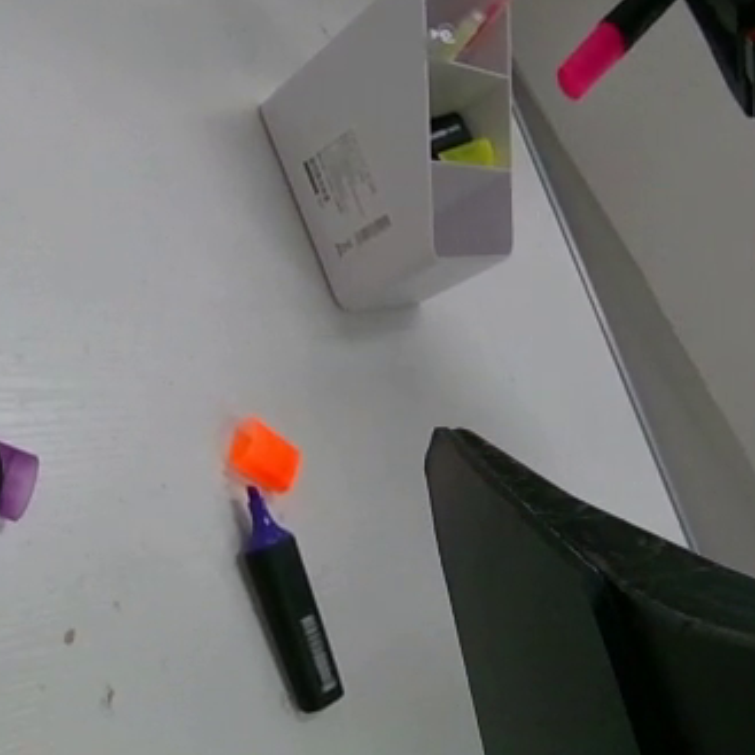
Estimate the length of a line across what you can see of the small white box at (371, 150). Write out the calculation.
Physical size ~ 13.9 cm
Edge pixels: (292, 183), (509, 94)
Apparent size = sqrt((509 - 292)**2 + (183 - 94)**2) = 235 px
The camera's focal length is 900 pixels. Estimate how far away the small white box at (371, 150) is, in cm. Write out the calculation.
Depth = focal length * physical size / apparent size = 900 * 13.9 / 235 = 53.2 cm
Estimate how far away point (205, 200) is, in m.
0.48
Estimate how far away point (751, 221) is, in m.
0.77
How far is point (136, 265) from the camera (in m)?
0.43
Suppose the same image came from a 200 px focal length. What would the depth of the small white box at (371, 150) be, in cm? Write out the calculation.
Depth = focal length * physical size / apparent size = 200 * 13.9 / 235 = 11.8 cm
